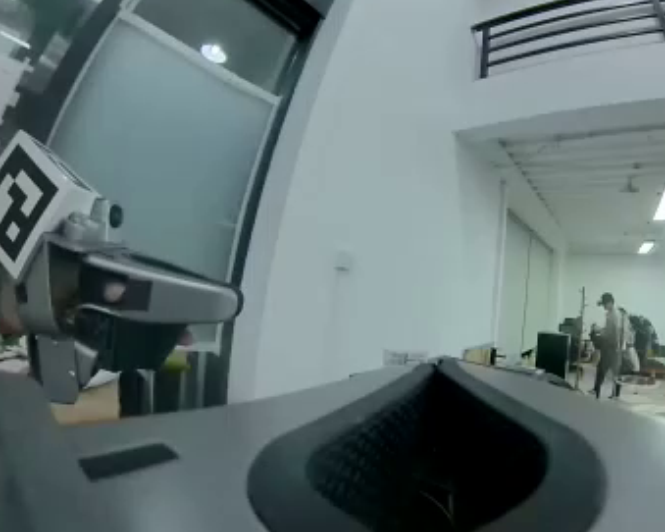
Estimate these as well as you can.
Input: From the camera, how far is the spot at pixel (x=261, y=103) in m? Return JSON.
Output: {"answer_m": 1.50}
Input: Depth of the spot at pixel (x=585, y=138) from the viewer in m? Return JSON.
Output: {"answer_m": 1.78}
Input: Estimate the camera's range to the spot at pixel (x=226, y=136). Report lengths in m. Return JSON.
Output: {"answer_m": 1.42}
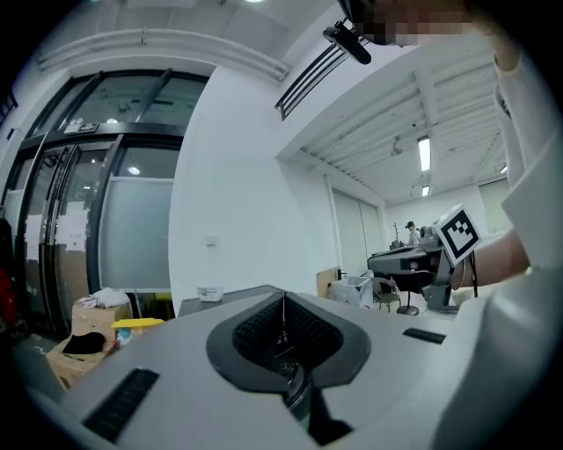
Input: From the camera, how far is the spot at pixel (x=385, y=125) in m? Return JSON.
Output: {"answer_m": 1.35}
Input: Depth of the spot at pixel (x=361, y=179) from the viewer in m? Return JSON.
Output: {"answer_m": 3.13}
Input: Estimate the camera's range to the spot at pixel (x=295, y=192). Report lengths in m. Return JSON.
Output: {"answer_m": 1.90}
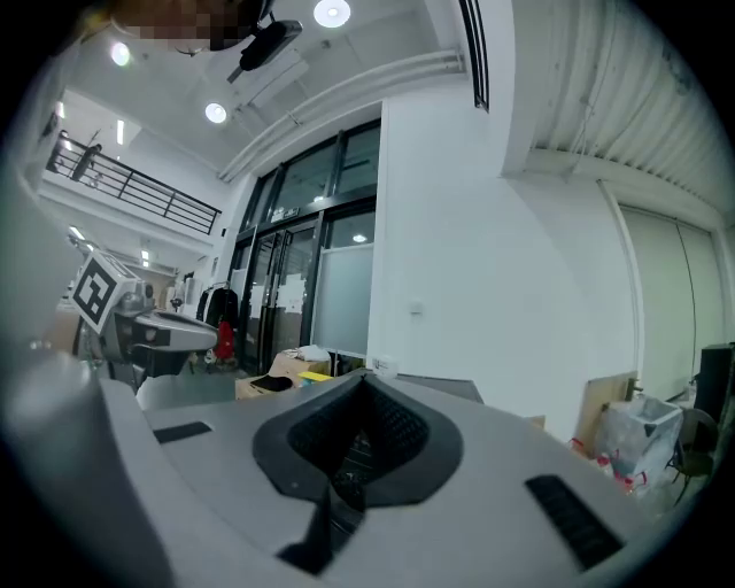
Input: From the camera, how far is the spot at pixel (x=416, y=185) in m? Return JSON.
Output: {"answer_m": 1.48}
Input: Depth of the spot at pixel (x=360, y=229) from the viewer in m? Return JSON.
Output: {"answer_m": 2.09}
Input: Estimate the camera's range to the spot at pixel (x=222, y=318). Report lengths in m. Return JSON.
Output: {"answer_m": 2.68}
